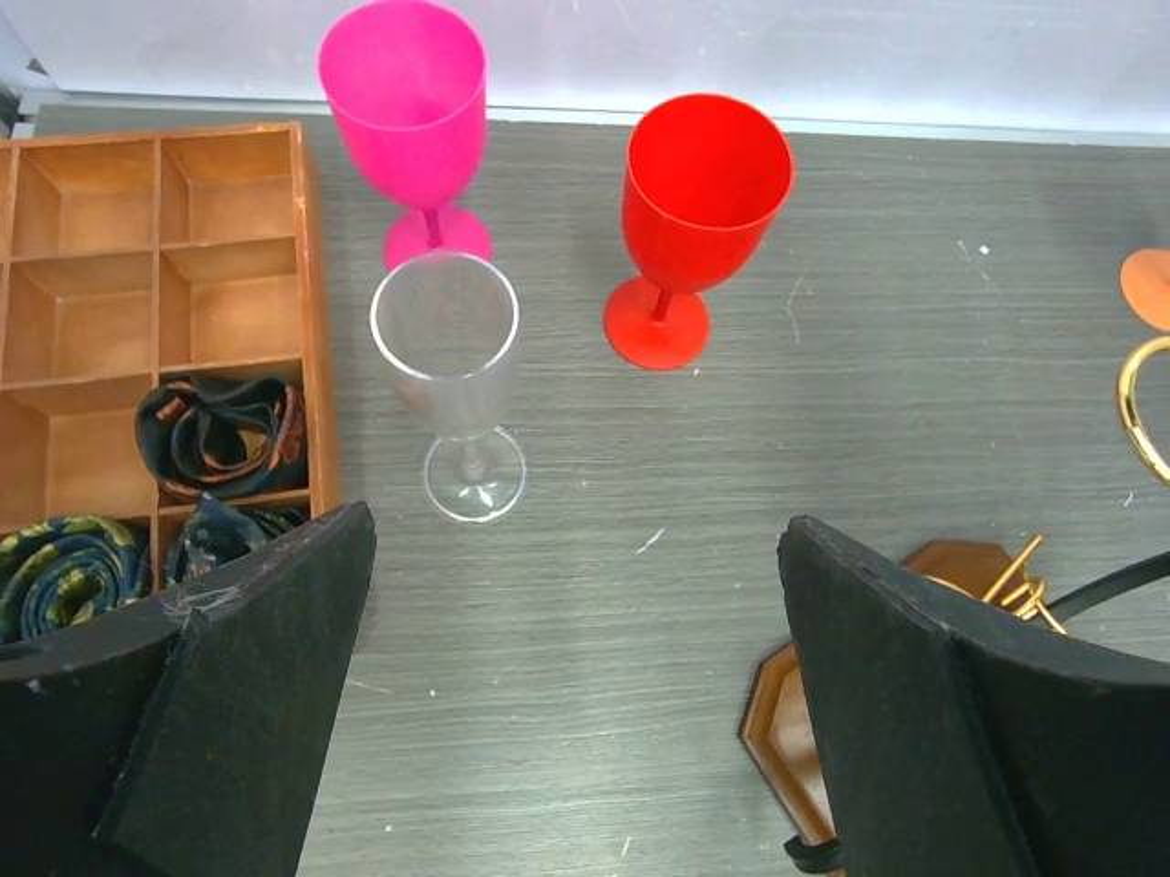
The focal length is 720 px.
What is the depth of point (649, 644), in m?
0.43
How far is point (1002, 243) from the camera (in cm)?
55.6
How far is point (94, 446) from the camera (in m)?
0.43
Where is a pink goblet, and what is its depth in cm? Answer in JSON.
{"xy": [404, 63], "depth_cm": 39.3}
